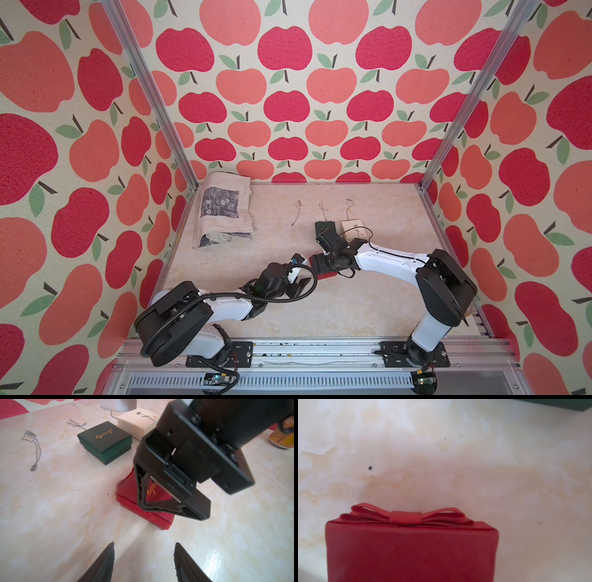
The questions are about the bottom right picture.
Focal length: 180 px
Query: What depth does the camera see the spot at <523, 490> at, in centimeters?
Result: ~12.9 centimeters
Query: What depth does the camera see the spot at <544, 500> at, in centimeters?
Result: ~13.0 centimeters
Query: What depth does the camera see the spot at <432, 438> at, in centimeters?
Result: ~12.5 centimeters
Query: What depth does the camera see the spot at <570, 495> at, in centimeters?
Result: ~13.1 centimeters
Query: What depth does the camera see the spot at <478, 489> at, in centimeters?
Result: ~12.7 centimeters
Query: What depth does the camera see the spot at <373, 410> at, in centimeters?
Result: ~12.2 centimeters
